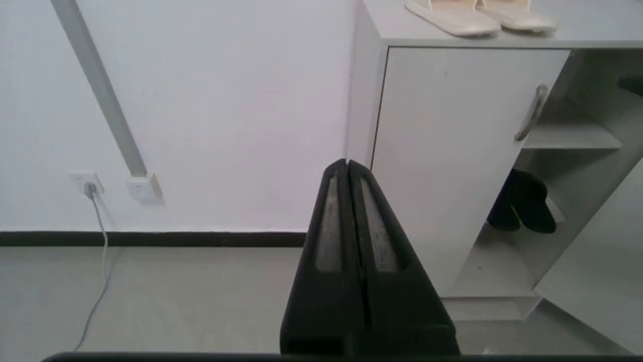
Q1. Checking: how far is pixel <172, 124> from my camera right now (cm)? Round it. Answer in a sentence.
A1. The depth is 73 centimeters.

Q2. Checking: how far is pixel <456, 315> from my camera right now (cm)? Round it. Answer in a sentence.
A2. The depth is 85 centimeters.

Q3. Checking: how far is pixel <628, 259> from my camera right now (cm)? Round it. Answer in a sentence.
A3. The depth is 61 centimeters.

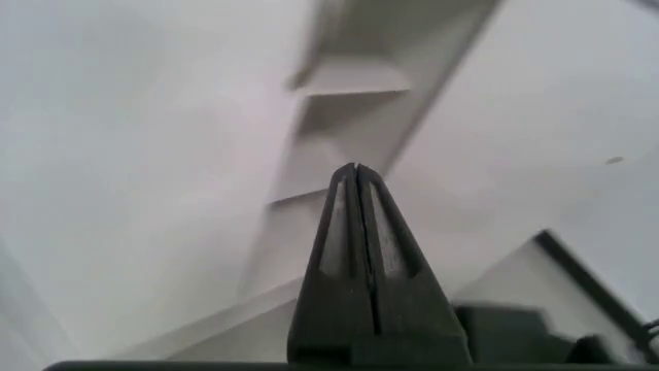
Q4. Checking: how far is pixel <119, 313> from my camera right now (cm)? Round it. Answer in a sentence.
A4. The depth is 26 centimeters.

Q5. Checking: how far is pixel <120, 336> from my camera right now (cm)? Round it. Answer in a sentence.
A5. The depth is 28 centimeters.

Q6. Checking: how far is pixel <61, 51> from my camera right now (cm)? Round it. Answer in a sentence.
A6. The depth is 14 centimeters.

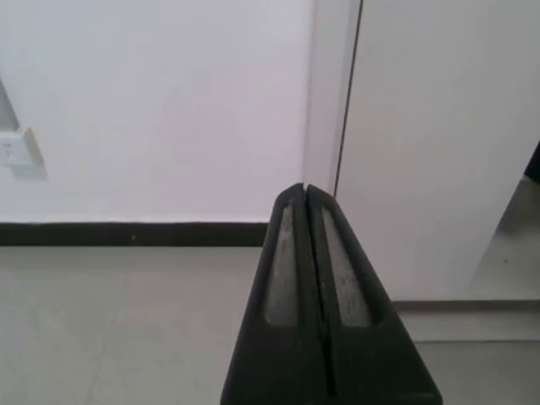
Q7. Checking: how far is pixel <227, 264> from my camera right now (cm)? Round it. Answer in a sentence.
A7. The depth is 83 centimeters.

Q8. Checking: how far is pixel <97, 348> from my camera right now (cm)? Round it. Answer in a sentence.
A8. The depth is 69 centimeters.

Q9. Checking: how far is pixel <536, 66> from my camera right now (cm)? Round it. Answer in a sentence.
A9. The depth is 41 centimeters.

